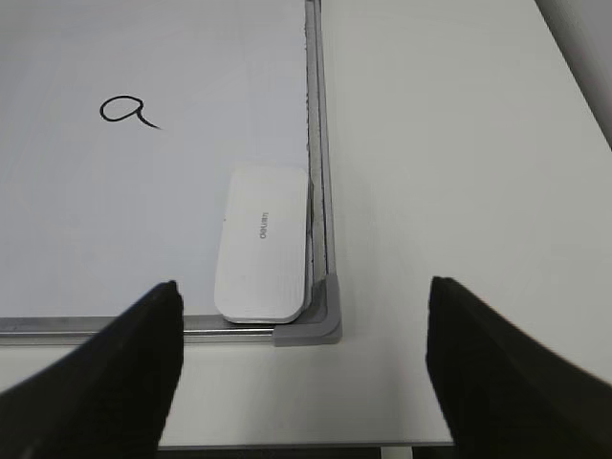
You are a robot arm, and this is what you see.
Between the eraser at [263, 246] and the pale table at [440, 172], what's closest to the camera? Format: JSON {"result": "eraser"}
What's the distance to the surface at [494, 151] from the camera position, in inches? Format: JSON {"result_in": 16.6}
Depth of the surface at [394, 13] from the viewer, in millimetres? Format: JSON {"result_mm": 544}
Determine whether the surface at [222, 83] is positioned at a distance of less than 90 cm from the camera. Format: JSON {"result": true}
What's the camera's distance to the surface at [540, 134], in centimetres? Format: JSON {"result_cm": 43.3}
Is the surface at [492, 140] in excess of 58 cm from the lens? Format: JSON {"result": false}
